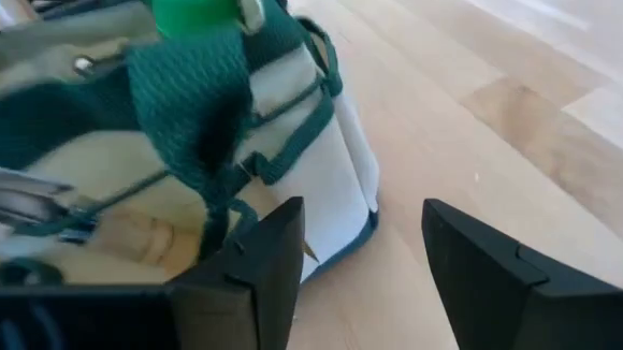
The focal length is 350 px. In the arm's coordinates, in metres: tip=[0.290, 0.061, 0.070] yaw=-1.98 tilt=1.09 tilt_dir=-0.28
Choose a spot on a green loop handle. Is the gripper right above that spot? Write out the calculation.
Green loop handle: pixel (197, 114)
Going straight down, the gripper lands at: (397, 305)
Gap right in the picture ≈ -0.029 m
Gap up in the picture ≈ -0.003 m
Picture right, in the arm's axes = (cos(yaw), sin(yaw)) = (cos(-1.98), sin(-1.98)) = (-0.398, -0.917)
Picture up, in the arm's axes = (-sin(yaw), cos(yaw)) = (0.917, -0.398)
Move = gap right * picture right + gap up * picture up = -0.029 * (-0.398, -0.917) + (-0.003) * (0.917, -0.398) = (0.009, 0.028) m
New position = tip + move = (0.290, 0.061) + (0.009, 0.028) = (0.299, 0.089) m
Distance to move = sqrt(0.009^2 + 0.028^2) = 0.029 m
Lined up (within 0.02 m)? 0.029 >= 0.02, so no
